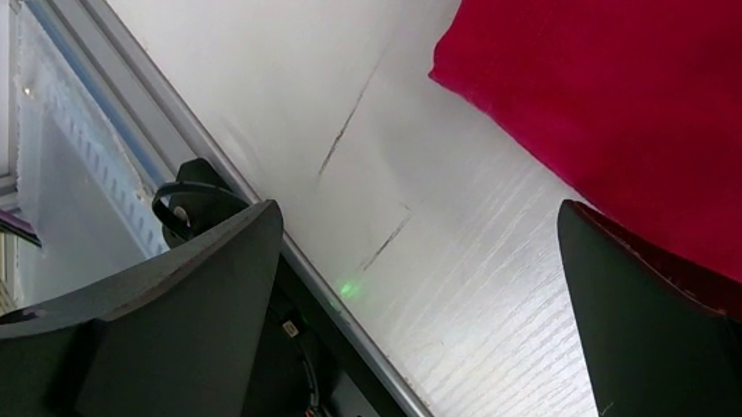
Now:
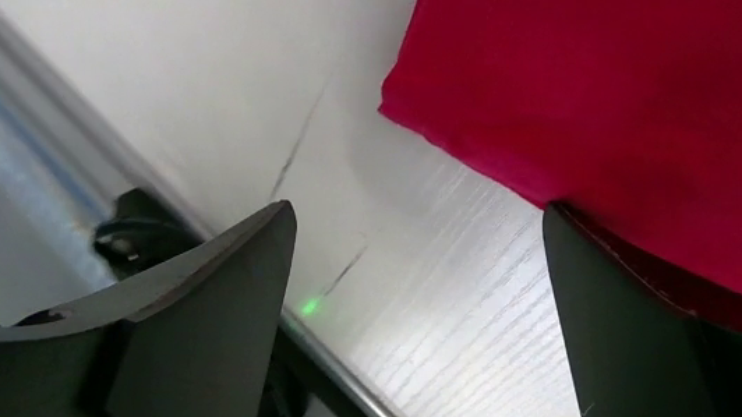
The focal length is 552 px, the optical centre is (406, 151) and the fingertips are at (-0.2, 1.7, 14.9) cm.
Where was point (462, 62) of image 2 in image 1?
[509, 32]
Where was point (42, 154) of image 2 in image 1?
[120, 126]
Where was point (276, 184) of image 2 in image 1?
[329, 153]
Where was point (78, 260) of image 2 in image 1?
[139, 228]
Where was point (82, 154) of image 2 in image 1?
[155, 124]
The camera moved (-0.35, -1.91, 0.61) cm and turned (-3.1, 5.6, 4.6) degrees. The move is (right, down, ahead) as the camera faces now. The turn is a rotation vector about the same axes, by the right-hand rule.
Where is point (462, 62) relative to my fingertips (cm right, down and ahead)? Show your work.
Match in image 1: (509, 32)
Lens distortion: small
With the camera's turn undone = (509, 32) rotated by (3.1, -5.6, -4.6) degrees = (444, -4)
Shift in y = -4 − 62 = -66 px
Pixels from centre = -4 − 151 = -155 px
Depth = (focal length × move down − pixels from centre × move ahead) / shift = (552 × (-1.91) − (-155) × 0.61) / (-66) = (-1054.32 − (-94.55)) / (-66) = -959.77 / (-66) = 14.5 cm
Right of the camera = (x − centre x) × depth / focal length = (462 − 406) × 14.5 / 552 = 1.5 cm
Down from the camera = (y − centre y) × depth / focal length = (62 − 151) × 14.5 / 552 = -2.3 cm
Offset = (right, down, depth) − fingertips = (1.5, -2.3, 14.5) − (-0.2, 1.7, 14.9) = (1.7, -4.0, -0.4) cm
Would closing now pinch that exact spot? no
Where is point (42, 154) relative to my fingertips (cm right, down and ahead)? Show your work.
Match in image 1: (120, 126)
Lens distortion: small
With the camera's turn undone = (120, 126) rotated by (3.1, -5.6, -4.6) degrees = (44, 120)
Shift in y = 120 − 154 = -34 px
Pixels from centre = 120 − 151 = -31 px
Depth = (focal length × move down − pixels from centre × move ahead) / shift = (552 × (-1.91) − (-31) × 0.61) / (-34) = (-1054.32 − (-18.91)) / (-34) = -1035.41 / (-34) = 30.5 cm
Right of the camera = (x − centre x) × depth / focal length = (42 − 406) × 30.5 / 552 = -20.1 cm
Down from the camera = (y − centre y) × depth / focal length = (154 − 151) × 30.5 / 552 = 0.2 cm
Offset = (right, down, depth) − fingertips = (-20.1, 0.2, 30.5) − (-0.2, 1.7, 14.9) = (-19.9, -1.5, 15.6) cm
Would closing now pinch that exact spot? no
